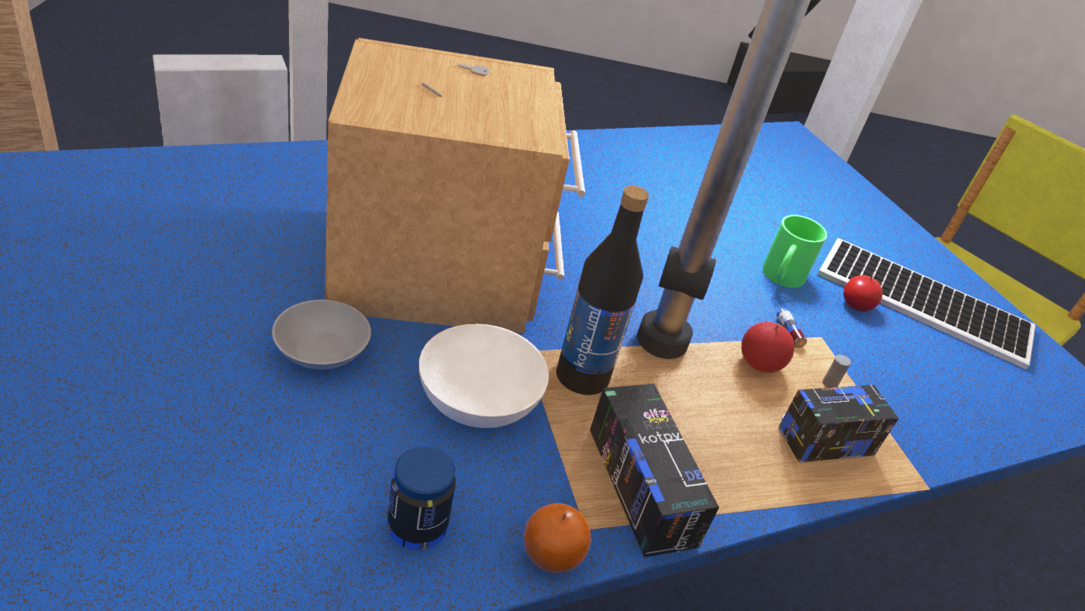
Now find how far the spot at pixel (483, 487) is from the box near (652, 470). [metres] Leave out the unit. 0.20
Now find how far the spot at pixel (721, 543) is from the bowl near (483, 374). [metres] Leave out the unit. 0.37
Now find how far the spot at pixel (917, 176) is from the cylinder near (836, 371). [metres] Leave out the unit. 2.91
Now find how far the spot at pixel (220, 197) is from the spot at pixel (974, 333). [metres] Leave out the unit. 1.24
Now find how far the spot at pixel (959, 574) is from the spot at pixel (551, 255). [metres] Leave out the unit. 1.44
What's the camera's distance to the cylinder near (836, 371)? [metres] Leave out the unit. 1.21
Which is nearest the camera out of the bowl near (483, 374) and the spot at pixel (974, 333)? bowl near (483, 374)
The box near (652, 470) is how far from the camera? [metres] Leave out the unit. 0.95
